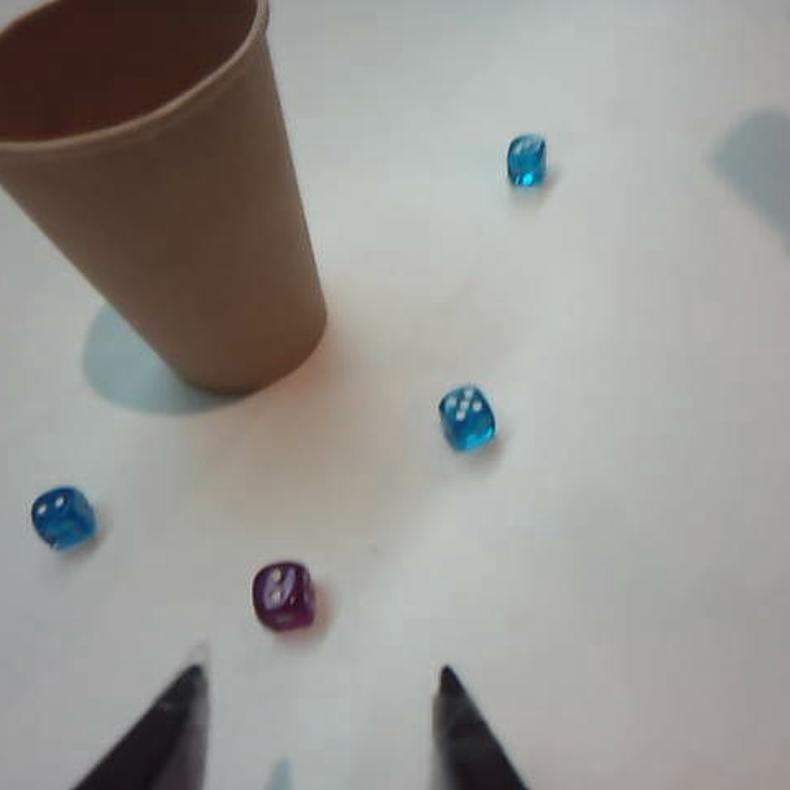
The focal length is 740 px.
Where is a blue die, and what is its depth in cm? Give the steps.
Pixel: (65, 517)
Endpoints: (49, 490), (76, 545)
Size in pixels = √((76 - 49)² + (545 - 490)²) = 61 px
Real size ≈ 1.6 cm
Depth = focal length · real size / size in pixels = 740 · 1.6 / 61 = 19.4 cm
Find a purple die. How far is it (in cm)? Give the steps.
Pixel: (283, 596)
Endpoints: (283, 562), (283, 629)
Size in pixels = 629 - 562 = 67 px
Real size ≈ 1.5 cm
Depth = focal length · real size / size in pixels = 740 · 1.5 / 67 = 16.6 cm
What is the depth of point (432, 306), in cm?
22.9
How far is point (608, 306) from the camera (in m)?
0.22
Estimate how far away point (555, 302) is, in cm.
22.1
